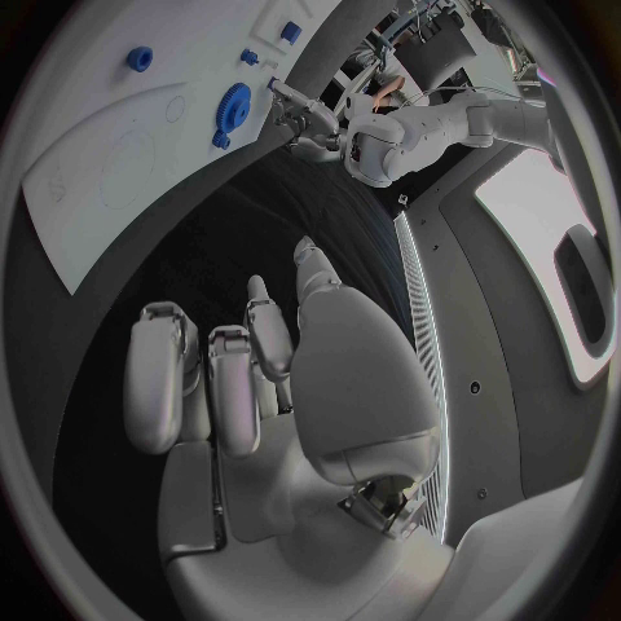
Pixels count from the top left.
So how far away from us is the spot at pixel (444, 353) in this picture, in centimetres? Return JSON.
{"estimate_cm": 128.8}
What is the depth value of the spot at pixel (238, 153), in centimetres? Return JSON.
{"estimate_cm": 28.8}
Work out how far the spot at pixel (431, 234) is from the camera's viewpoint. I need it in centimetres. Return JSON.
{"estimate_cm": 204.4}
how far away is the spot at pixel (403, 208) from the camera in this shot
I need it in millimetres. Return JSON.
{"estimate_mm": 3036}
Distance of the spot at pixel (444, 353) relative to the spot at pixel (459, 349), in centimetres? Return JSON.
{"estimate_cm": 15.1}
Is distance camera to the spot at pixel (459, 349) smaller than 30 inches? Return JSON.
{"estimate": false}
